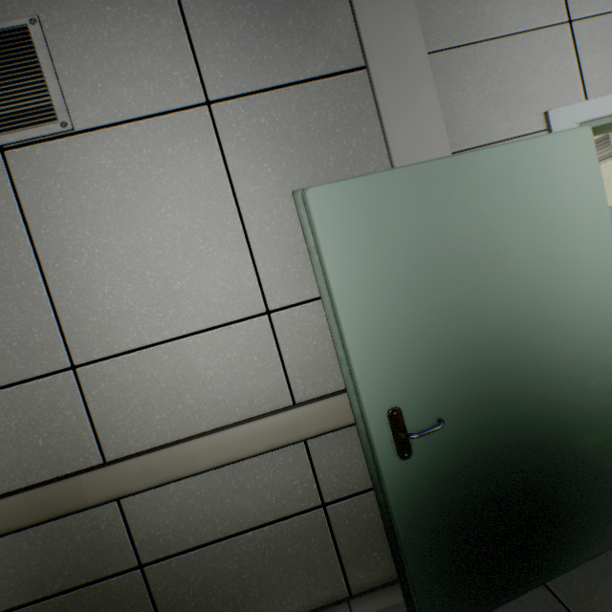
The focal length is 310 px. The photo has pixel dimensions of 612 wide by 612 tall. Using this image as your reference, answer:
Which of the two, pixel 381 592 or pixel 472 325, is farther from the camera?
pixel 381 592

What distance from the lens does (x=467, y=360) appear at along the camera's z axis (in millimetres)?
1354

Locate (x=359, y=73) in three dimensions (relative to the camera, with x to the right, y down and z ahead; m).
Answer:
(0.25, -1.11, 1.46)

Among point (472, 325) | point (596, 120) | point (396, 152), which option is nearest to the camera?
point (472, 325)

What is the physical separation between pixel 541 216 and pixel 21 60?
7.90 feet

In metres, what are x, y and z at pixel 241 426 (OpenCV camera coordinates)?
(-0.30, 0.56, 1.43)

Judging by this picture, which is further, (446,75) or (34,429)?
(446,75)

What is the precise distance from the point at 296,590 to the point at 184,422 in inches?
40.4

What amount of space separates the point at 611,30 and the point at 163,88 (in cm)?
225

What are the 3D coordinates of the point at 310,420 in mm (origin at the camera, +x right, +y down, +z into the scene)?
(20, 543, 1454)

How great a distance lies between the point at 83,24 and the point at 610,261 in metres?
2.67

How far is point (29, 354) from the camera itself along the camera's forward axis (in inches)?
54.4

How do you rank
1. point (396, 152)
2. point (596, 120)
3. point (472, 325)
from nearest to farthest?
1. point (472, 325)
2. point (396, 152)
3. point (596, 120)

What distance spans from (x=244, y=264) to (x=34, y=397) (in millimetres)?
1123

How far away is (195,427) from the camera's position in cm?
146

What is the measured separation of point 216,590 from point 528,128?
2.77 meters

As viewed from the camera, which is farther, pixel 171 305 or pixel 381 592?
pixel 381 592

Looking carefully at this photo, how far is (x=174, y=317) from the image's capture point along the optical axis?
143 cm

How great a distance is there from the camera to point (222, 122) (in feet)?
4.65

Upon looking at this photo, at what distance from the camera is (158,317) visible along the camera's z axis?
56.1 inches

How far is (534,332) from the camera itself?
4.64ft

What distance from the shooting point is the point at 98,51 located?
136cm

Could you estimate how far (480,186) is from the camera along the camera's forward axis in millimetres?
1354
